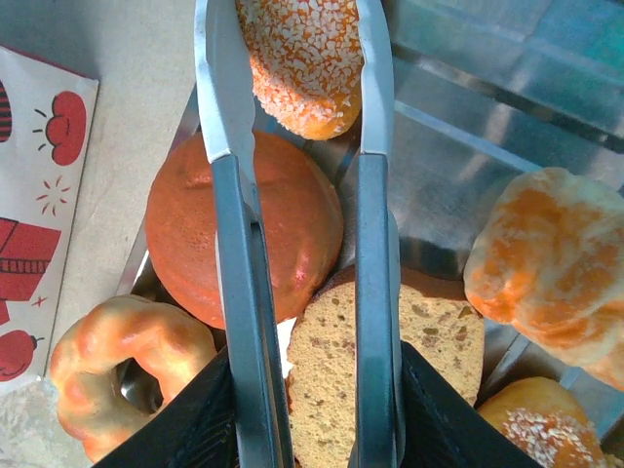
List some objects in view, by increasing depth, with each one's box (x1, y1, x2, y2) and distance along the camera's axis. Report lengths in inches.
- twisted bread roll: [464, 168, 624, 390], 4.7 in
- round brown bun: [237, 0, 364, 140], 5.2 in
- round brown bun: [478, 377, 622, 468], 5.4 in
- round brown bun: [287, 267, 485, 468], 6.0 in
- round brown bun: [145, 132, 343, 329], 6.1 in
- clear plastic tray: [118, 45, 624, 457], 6.5 in
- twisted bread roll: [51, 295, 216, 462], 7.6 in
- white red printed paper: [0, 47, 98, 395], 7.9 in

